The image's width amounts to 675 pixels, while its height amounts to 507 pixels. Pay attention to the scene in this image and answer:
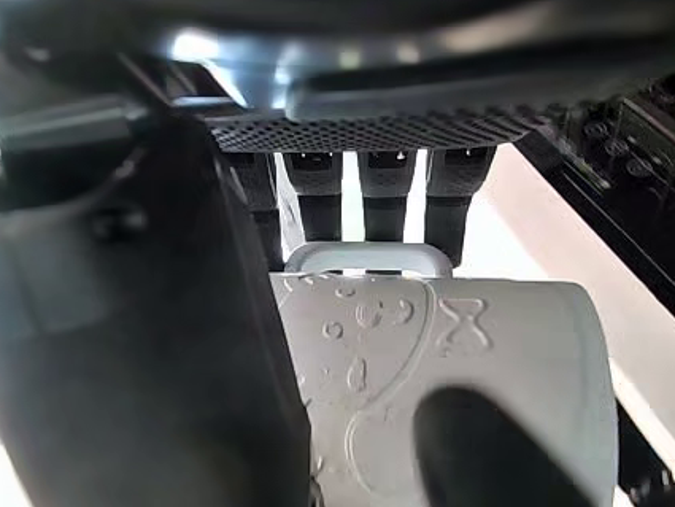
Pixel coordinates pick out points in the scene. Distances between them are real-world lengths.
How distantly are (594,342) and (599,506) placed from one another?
2.8cm

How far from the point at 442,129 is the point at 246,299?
0.04 m

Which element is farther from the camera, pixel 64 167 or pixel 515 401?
pixel 515 401

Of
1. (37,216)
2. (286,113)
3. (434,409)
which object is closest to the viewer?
(37,216)

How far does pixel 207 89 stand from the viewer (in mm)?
68

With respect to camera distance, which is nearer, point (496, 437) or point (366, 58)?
point (366, 58)

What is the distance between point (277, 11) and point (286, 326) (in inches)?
2.54

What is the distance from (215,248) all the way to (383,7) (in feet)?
0.09

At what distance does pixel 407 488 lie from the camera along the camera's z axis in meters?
0.08

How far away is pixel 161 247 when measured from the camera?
0.149 feet

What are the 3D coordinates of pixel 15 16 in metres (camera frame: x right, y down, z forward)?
(-0.028, -0.021, 0.045)

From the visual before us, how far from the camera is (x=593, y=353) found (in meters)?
0.09

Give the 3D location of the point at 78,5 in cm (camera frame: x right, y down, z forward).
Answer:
(-2.2, -2.1, 4.4)

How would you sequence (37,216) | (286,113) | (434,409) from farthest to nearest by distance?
1. (434,409)
2. (286,113)
3. (37,216)

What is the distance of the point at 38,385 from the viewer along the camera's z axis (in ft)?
0.15

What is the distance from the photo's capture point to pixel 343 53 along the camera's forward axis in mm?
49

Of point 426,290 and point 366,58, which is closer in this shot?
point 366,58

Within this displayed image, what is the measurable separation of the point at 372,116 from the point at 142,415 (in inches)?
1.89

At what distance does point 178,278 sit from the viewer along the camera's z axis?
0.05 metres

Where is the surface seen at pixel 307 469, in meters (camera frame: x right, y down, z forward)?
(-0.004, 0.030, 0.064)

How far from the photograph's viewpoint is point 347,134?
8.2cm

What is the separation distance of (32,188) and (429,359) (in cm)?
6.8

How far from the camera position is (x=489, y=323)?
9.1 cm
